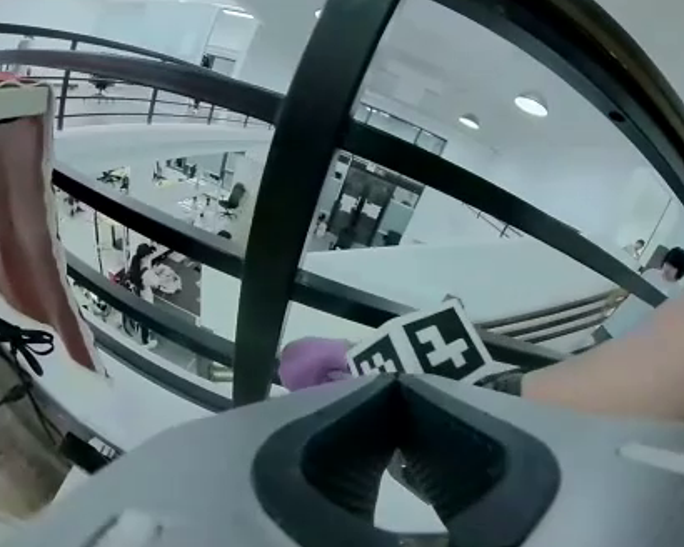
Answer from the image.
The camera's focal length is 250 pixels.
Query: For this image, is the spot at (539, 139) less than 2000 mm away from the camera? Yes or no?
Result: No.
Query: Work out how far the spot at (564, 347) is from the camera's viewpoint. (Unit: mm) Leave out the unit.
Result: 1951
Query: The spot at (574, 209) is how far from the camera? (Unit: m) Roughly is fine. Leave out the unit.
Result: 2.84
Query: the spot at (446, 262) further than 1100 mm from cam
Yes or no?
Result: Yes.
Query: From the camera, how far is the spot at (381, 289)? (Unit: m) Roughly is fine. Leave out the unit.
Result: 2.02
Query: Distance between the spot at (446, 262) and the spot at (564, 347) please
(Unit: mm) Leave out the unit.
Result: 1720
